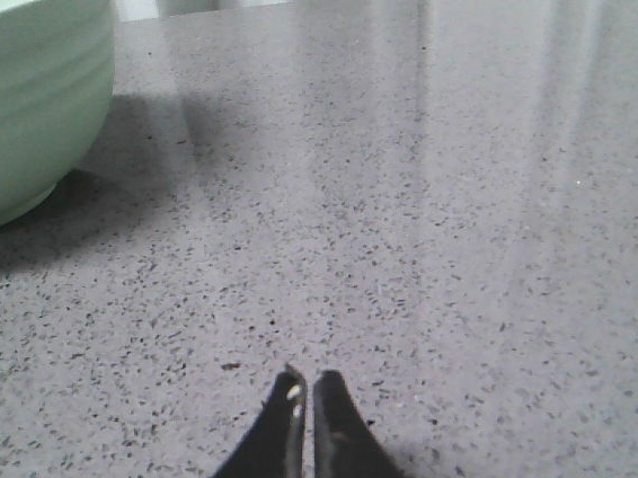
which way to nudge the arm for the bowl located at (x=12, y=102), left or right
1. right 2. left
2
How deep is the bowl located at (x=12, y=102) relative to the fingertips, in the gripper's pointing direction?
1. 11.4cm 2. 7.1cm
1
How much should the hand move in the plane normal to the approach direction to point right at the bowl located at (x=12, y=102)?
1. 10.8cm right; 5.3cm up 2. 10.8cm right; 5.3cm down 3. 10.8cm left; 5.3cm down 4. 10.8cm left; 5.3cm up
4
